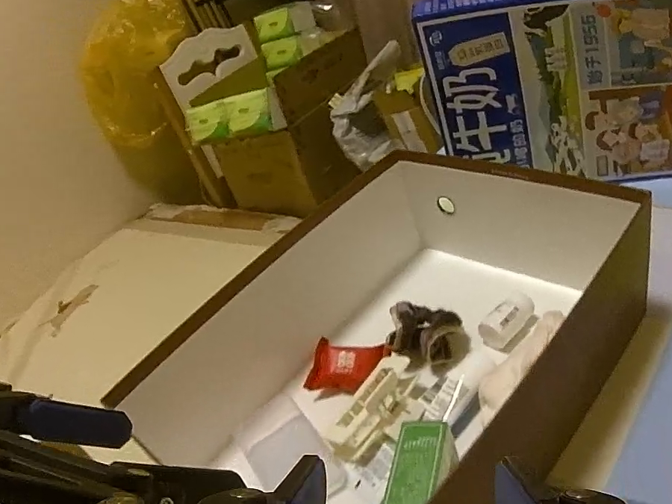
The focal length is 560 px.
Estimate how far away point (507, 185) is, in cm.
44.8
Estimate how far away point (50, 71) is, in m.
1.221
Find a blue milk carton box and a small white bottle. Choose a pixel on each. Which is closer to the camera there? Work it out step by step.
Blue milk carton box: pixel (567, 76), depth ≈ 50.4 cm
Small white bottle: pixel (505, 322), depth ≈ 44.2 cm
Depths: 44.2 < 50.4
Closer to the camera: small white bottle
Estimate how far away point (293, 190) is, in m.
1.266
